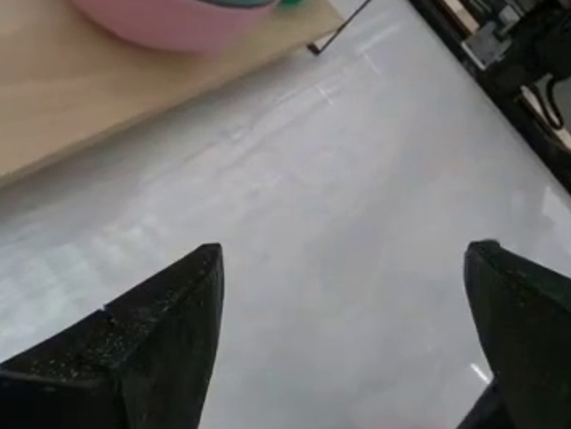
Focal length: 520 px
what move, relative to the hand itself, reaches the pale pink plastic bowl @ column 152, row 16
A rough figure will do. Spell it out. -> Nine centimetres to the left, four centimetres up and nineteen centimetres forward.
